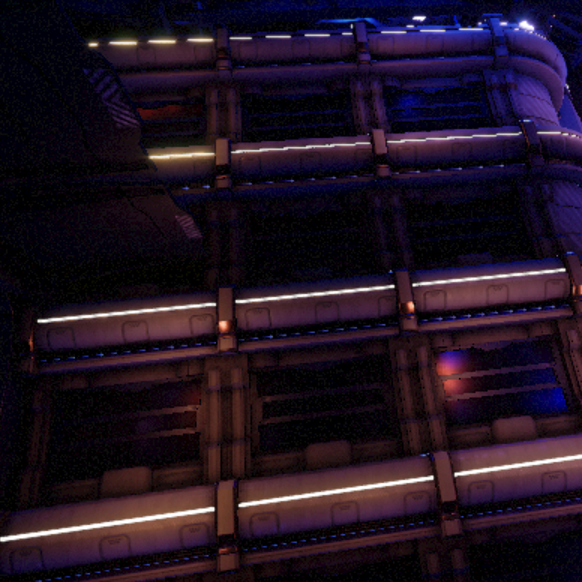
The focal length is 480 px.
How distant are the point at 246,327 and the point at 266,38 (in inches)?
392

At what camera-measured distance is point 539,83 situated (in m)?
16.5

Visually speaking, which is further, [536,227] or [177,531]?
[536,227]

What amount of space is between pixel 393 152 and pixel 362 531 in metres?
10.2

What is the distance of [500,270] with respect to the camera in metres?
13.1

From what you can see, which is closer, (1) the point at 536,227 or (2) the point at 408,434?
(2) the point at 408,434

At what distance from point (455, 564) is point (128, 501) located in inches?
302

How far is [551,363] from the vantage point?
13.5 meters

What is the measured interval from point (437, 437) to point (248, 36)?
13926mm

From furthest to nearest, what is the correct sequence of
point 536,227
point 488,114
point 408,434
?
point 488,114, point 536,227, point 408,434

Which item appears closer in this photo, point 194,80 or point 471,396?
point 471,396

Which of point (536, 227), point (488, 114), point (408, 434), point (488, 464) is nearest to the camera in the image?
point (488, 464)

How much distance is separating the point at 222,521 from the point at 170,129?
11.7 metres

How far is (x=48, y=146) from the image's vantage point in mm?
8021

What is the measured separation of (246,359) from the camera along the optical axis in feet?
44.7

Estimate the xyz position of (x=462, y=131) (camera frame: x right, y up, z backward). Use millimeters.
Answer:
(5582, 5192, -14441)

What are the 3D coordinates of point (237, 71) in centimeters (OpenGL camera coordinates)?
(-181, 755, -1577)

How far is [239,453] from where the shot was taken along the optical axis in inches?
508

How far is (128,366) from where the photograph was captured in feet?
45.6

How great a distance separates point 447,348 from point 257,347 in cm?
538

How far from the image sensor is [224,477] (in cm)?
1290

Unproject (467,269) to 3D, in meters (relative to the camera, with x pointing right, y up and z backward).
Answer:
(5.05, 0.65, -13.25)

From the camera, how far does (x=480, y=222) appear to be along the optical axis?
48.7ft
